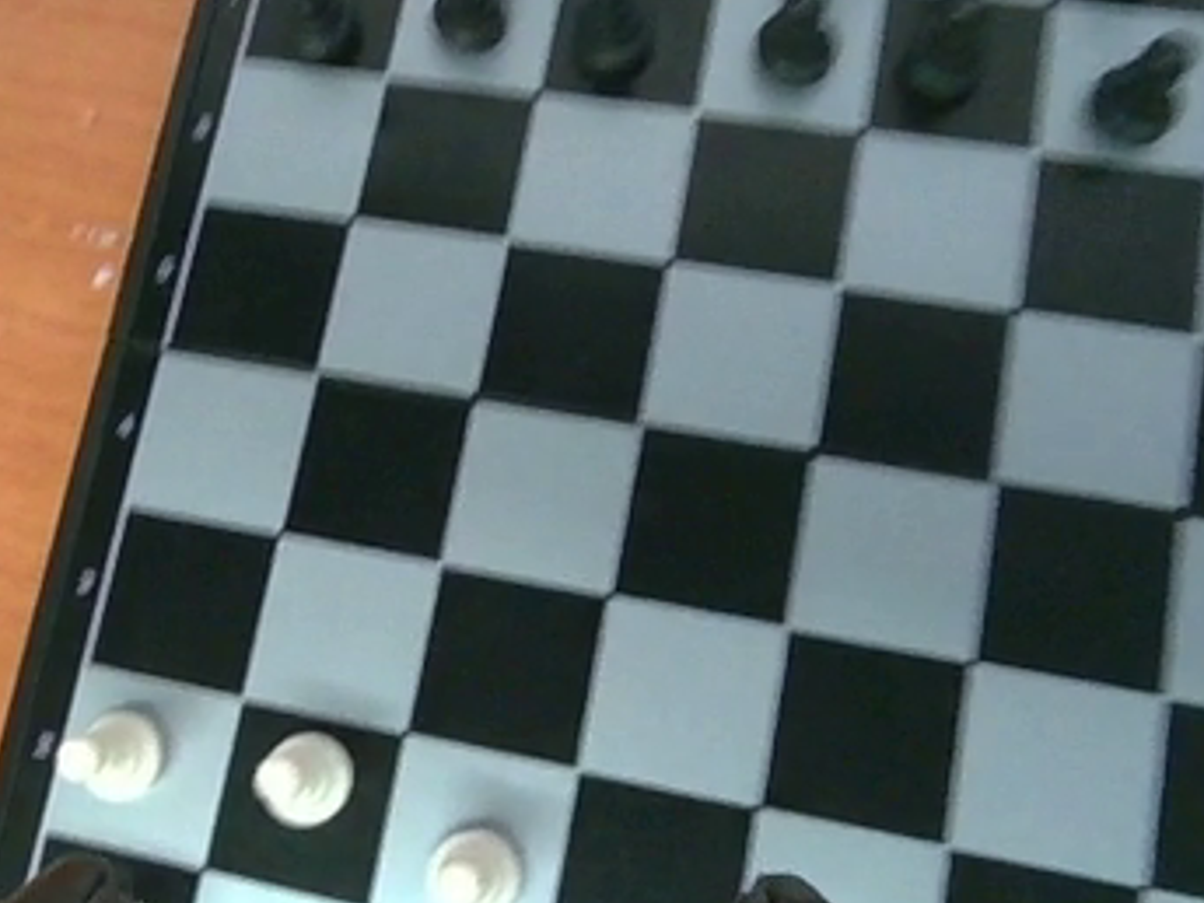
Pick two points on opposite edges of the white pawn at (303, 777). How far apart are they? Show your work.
Physical span: about 1.6 cm
Edge pixels: (280, 743), (331, 818)
Span in the image = sqrt((331 - 280)^2 + (818 - 743)^2) = 91 px
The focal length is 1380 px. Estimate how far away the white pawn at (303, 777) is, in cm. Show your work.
Depth = focal length * physical span / span in the image = 1380 * 1.6 / 91 = 24.3 cm
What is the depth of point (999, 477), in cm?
24.2
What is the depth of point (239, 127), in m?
0.284
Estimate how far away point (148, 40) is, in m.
0.310
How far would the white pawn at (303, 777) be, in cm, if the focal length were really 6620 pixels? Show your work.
Depth = focal length * physical span / span in the image = 6620 * 1.6 / 91 = 116.4 cm
